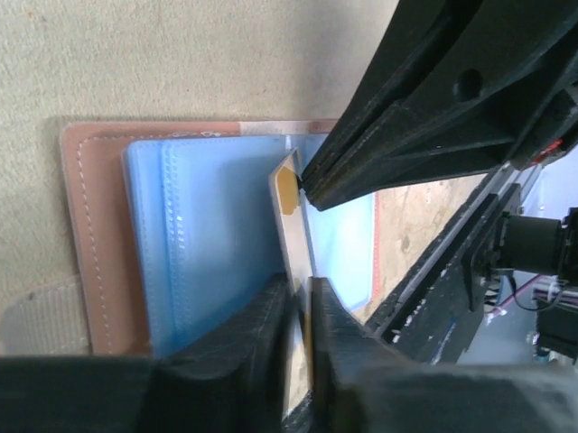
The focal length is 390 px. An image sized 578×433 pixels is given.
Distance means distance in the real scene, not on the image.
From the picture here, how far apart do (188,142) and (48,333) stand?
2.59 inches

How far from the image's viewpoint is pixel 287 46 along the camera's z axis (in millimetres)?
165

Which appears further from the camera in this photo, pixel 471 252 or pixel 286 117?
pixel 471 252

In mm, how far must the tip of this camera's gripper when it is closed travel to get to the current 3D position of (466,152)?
84

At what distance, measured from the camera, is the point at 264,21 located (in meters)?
0.15

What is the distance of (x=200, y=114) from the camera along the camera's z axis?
0.455 feet

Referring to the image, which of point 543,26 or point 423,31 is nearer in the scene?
point 543,26

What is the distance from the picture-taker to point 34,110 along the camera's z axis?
0.339 ft

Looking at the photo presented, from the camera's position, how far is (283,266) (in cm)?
15.8

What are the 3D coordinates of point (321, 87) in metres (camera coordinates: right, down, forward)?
(0.016, -0.061, 0.185)

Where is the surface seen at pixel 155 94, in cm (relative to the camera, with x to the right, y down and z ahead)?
(-4.2, -3.8, 12.6)

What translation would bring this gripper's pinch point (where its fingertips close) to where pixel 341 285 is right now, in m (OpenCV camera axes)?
(0.023, 0.010, 0.050)

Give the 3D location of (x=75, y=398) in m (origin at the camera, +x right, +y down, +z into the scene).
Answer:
(-0.017, 0.015, 0.033)

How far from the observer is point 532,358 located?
2.610 feet

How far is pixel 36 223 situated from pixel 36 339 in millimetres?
31

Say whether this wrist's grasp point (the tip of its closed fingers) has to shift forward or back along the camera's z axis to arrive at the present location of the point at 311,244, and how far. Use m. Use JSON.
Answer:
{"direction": "forward", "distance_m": 0.020}

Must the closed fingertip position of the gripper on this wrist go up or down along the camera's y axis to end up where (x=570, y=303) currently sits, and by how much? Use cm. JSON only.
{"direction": "down", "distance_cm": 13.4}

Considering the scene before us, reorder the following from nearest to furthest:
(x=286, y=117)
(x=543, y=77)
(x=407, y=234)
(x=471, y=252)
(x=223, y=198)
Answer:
(x=543, y=77) → (x=223, y=198) → (x=286, y=117) → (x=407, y=234) → (x=471, y=252)

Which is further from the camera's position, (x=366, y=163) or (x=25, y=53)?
(x=366, y=163)

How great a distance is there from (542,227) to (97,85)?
429 mm

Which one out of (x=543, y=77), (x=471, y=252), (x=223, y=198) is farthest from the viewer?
(x=471, y=252)

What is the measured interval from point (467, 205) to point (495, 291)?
137 millimetres

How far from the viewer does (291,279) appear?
0.14 meters

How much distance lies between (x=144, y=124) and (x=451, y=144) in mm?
103

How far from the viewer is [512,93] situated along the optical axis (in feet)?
0.40

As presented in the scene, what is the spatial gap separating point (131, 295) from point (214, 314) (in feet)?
0.09

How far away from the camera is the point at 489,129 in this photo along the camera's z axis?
13.4cm
